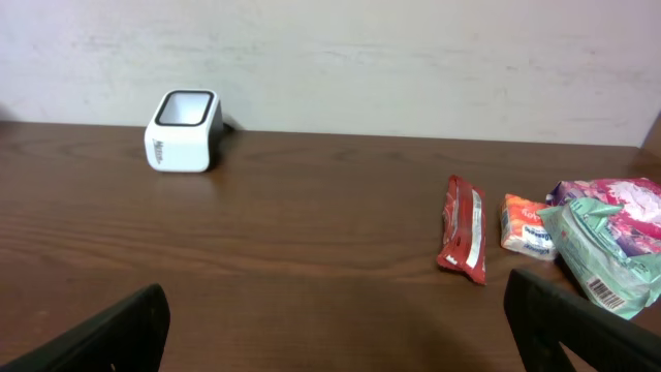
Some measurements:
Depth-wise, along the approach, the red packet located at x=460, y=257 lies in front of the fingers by 19.1 cm.
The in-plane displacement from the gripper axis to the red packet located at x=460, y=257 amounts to 12.6 cm to the right and 12.5 cm down.
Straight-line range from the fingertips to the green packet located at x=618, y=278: 29.9 cm.
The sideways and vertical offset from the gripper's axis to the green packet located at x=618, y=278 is 23.7 cm to the right and 11.1 cm down.
